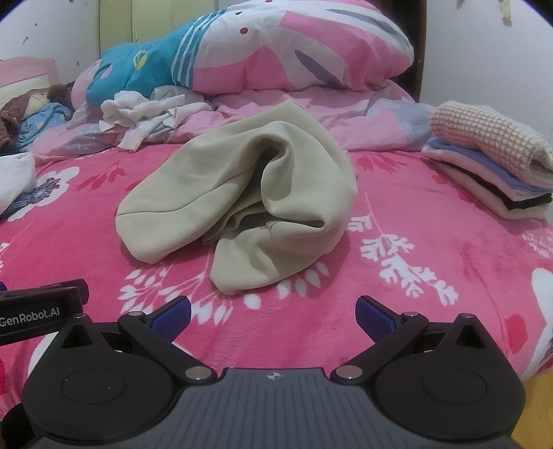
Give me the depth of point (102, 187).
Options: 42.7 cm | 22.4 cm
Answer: 42.7 cm
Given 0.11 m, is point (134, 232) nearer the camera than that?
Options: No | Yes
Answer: No
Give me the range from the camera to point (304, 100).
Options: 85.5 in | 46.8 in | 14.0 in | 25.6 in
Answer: 25.6 in
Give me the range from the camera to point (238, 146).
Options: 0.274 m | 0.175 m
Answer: 0.274 m
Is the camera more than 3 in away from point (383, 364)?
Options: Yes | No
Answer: No
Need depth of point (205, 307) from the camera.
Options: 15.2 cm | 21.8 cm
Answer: 21.8 cm
